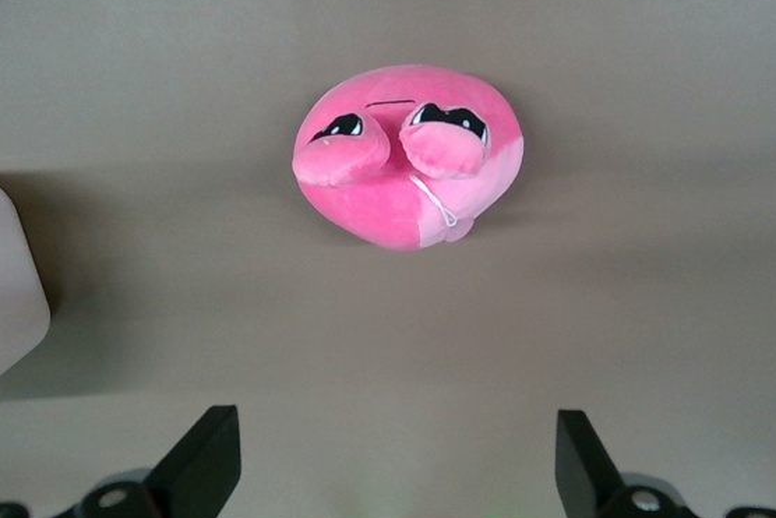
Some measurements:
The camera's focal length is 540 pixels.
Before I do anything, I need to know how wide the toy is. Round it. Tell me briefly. 0.15 m wide.
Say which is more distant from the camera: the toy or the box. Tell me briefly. The box is the more distant one.
